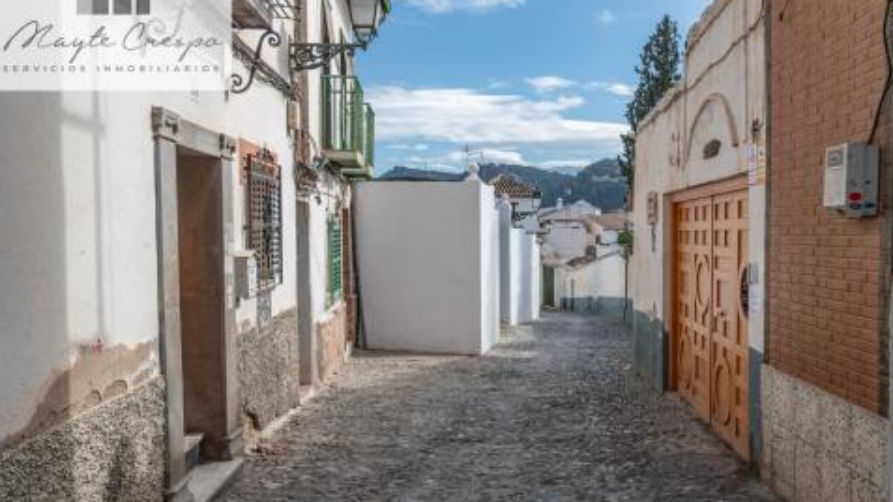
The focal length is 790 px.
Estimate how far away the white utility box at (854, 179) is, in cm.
416.4
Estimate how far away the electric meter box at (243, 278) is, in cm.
603.1
